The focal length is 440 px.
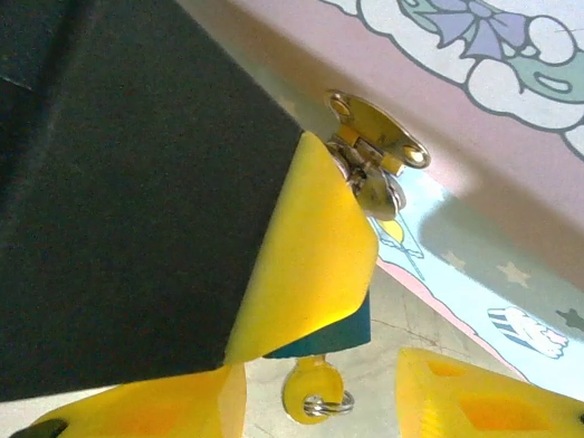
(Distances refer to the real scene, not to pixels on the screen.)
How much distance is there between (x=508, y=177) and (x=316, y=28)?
0.045 m

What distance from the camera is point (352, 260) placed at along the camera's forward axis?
0.270ft

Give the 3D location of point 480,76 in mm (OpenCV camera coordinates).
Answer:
(34, -26, 78)

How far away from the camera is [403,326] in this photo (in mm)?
168

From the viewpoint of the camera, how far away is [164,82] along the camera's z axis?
57 mm

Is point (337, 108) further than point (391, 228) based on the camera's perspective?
No

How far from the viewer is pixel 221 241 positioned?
6.2cm

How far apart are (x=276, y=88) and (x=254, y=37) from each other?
0.048 ft

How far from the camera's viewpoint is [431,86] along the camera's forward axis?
3.08 inches

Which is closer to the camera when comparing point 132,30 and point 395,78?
point 132,30

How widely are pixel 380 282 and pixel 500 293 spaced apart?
6.9 centimetres

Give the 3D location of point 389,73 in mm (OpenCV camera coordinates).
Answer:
(18, -27, 80)

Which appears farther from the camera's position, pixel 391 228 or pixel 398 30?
pixel 391 228

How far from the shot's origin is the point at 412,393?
0.079m

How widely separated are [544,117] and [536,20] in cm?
2.1

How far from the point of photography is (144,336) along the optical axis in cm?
5.9

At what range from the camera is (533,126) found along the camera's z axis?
74mm

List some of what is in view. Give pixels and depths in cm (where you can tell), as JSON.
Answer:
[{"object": "pale-blue cartoon tin", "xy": [541, 38], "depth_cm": 7.9}, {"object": "tiny blue padlock", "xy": [323, 336]}]
